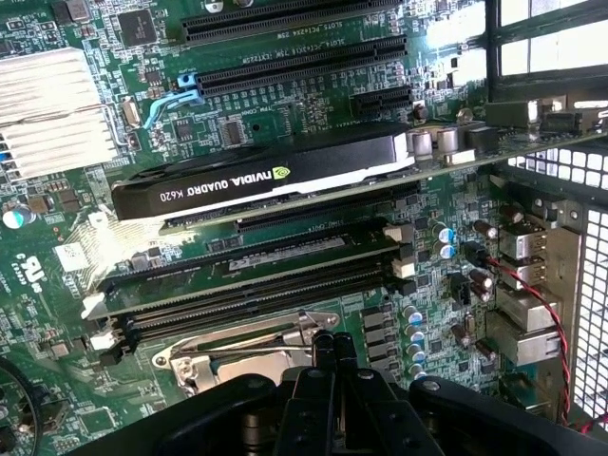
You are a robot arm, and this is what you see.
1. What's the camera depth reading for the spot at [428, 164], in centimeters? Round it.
Approximately 12 centimeters.
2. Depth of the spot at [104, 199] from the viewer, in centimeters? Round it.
Approximately 17 centimeters.
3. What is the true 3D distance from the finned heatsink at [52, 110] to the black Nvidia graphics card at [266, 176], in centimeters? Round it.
Approximately 10 centimeters.
